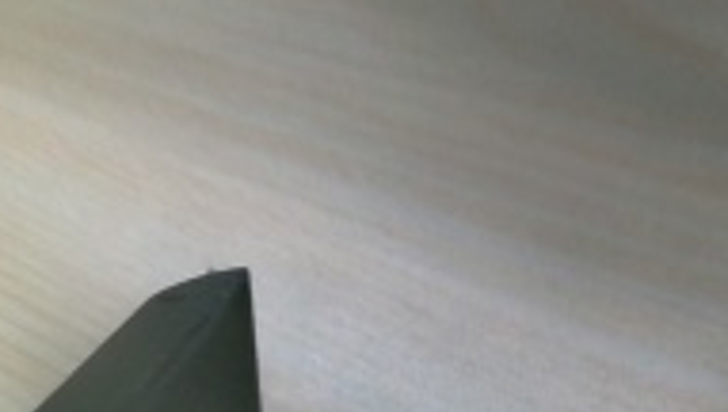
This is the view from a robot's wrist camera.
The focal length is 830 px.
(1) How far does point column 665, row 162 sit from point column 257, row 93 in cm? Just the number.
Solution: 7.3
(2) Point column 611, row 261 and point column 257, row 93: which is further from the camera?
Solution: point column 257, row 93
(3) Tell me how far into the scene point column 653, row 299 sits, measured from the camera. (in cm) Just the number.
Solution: 12.2
